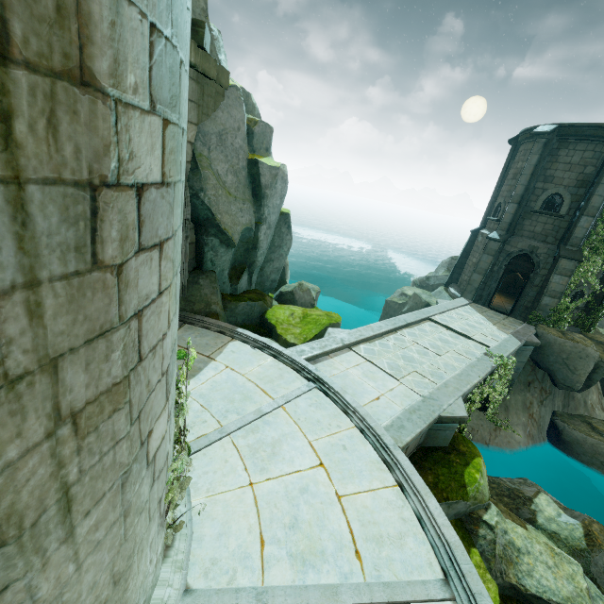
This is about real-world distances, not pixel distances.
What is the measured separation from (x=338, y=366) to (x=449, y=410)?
10.5 ft

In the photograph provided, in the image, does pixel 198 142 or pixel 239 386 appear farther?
pixel 198 142

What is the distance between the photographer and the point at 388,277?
7594 centimetres

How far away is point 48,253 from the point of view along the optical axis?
1.21 m

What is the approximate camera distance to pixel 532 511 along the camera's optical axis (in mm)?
9492

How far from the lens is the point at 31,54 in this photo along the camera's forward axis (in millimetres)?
983

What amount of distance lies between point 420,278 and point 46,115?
88.0 ft

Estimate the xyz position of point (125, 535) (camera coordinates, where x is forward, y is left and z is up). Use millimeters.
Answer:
(2393, 1394, -1851)

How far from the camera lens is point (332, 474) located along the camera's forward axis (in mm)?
5695

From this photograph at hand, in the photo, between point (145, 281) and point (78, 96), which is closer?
point (78, 96)

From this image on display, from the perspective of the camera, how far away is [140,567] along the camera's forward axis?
286cm

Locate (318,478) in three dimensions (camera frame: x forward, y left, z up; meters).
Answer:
(5.55, -0.30, -3.25)

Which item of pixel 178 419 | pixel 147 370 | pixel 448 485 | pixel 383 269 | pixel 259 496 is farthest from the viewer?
pixel 383 269

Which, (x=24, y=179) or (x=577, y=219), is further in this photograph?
(x=577, y=219)

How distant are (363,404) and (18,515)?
7.30 m

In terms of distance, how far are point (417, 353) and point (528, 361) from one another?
9.48 meters

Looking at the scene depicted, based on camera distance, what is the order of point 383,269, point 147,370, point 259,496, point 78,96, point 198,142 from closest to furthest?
1. point 78,96
2. point 147,370
3. point 259,496
4. point 198,142
5. point 383,269

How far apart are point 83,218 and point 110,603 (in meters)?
3.05

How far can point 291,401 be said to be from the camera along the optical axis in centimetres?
731

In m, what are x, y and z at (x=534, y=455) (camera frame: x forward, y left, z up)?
(14.98, -11.54, -7.61)

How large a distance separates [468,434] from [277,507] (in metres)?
13.2

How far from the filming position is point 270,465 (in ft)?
18.4

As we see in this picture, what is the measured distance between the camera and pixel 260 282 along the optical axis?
46.5 feet
